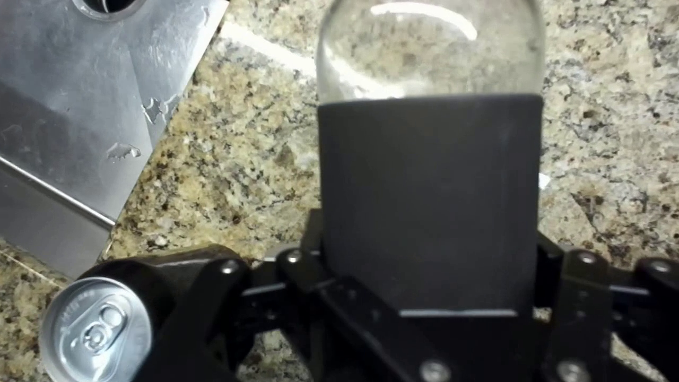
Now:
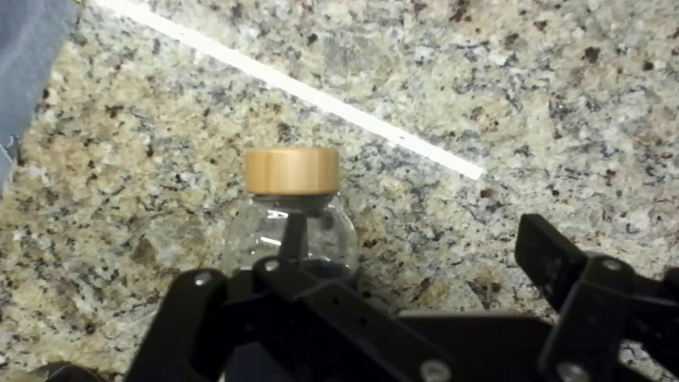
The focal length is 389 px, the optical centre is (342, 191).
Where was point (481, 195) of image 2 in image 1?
[584, 116]
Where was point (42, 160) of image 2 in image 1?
[211, 81]
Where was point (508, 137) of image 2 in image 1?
[609, 65]
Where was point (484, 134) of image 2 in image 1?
[586, 62]
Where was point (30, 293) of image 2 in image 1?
[191, 187]
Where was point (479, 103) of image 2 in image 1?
[581, 36]
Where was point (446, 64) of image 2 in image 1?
[551, 4]
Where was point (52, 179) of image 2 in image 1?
[218, 95]
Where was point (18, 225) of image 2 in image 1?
[188, 131]
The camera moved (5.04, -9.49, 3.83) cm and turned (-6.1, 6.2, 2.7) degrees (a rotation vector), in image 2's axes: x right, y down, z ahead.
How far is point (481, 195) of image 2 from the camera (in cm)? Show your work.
Same point in image 1: (584, 116)
Lens distortion: small
Corrected for the turn = (584, 116) rotated by (6.1, -6.2, -2.7) degrees = (530, 68)
Parallax in y = 68 - 195 = -127 px
Pixels from centre = 68 - 191 = -123 px
Depth = (focal length · move down - pixels from centre · move ahead) / parallax = (389 · (-9.49) - (-123) · 3.83) / (-127) = (-3691.61 - (-471.09)) / (-127) = -3220.52 / (-127) = 25.4 cm
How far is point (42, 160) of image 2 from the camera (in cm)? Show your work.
Same point in image 1: (211, 81)
Lens distortion: small
Corrected for the turn = (211, 81) rotated by (6.1, -6.2, -2.7) degrees = (150, 36)
Parallax in y = 36 - 160 = -124 px
Pixels from centre = 36 - 191 = -155 px
Depth = (focal length · move down - pixels from centre · move ahead) / parallax = (389 · (-9.49) - (-155) · 3.83) / (-124) = (-3691.61 - (-593.65)) / (-124) = -3097.96 / (-124) = 25.0 cm
